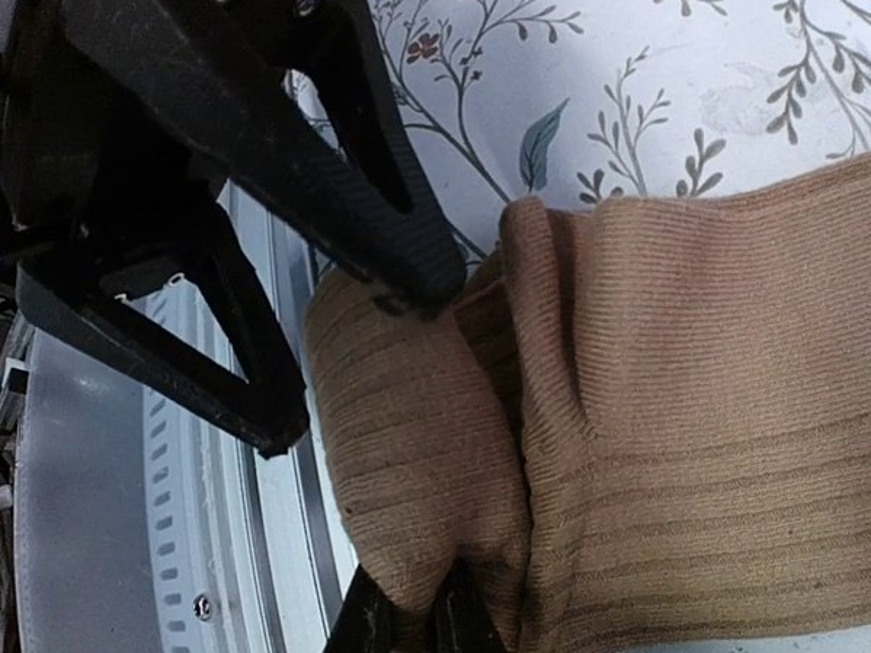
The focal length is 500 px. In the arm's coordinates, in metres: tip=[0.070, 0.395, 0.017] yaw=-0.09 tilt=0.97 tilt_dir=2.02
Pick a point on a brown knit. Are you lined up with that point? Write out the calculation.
Brown knit: pixel (672, 349)
Where the gripper would land if lowered straight down: (448, 570)
Gap right in the image ≈ 0.055 m
Gap up in the image ≈ 0.040 m
Image right, in the arm's axes = (cos(yaw), sin(yaw)) = (cos(-0.09), sin(-0.09)) = (0.996, -0.090)
Image up, in the arm's axes = (-sin(yaw), cos(yaw)) = (0.090, 0.996)
Move = gap right * image right + gap up * image up = 0.055 * (0.996, -0.090) + 0.040 * (0.090, 0.996) = (0.058, 0.035) m
Goal = tip + move = (0.070, 0.395) + (0.058, 0.035) = (0.128, 0.430) m
Distance to move = sqrt(0.058^2 + 0.035^2) = 0.068 m
Lined up (within 0.02 m)? 0.068 >= 0.02, so no
